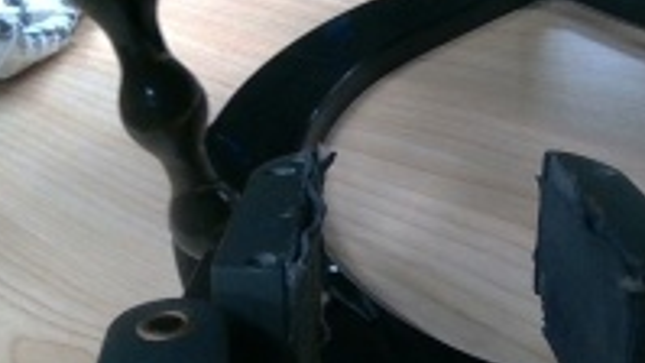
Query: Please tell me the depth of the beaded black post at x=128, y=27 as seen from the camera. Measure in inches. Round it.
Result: 5
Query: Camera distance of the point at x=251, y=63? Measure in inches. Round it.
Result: 12
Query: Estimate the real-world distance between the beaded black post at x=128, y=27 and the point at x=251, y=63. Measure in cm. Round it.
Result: 19
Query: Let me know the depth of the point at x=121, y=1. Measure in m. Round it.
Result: 0.12
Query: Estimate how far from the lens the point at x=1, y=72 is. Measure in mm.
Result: 339
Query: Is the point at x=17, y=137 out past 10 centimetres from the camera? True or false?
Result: True.
